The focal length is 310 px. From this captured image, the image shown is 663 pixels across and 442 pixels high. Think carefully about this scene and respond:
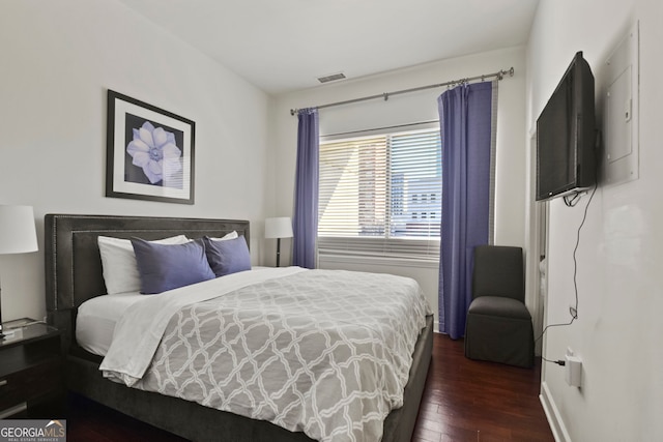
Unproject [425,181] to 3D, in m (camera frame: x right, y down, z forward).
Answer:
(1.09, -0.46, 3.64)

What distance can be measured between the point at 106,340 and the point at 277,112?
11.3 feet

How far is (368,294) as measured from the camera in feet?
7.11

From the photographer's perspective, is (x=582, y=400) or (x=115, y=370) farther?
(x=115, y=370)

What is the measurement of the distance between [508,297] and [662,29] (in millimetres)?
2618

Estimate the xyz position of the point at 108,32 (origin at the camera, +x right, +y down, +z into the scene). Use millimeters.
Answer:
(-1739, -1469, 2449)

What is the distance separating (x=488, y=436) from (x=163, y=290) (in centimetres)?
223

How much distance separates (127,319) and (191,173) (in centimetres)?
172

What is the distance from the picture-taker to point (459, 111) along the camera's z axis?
10.9 feet

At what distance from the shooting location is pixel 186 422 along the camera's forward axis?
158 cm

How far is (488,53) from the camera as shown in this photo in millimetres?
3283

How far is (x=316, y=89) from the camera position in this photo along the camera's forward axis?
4180 millimetres

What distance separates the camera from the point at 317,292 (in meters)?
2.19

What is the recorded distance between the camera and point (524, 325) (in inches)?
103

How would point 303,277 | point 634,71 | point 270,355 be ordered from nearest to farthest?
point 634,71 < point 270,355 < point 303,277

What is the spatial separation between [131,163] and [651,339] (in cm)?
323

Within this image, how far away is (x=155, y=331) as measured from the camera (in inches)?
67.4

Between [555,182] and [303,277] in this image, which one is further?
[303,277]

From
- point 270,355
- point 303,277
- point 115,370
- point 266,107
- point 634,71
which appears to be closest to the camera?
point 634,71

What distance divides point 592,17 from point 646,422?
165cm

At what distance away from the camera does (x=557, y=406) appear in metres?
1.84

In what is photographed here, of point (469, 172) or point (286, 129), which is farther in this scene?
point (286, 129)

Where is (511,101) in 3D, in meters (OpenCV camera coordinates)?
(1.84, -1.22, 3.21)
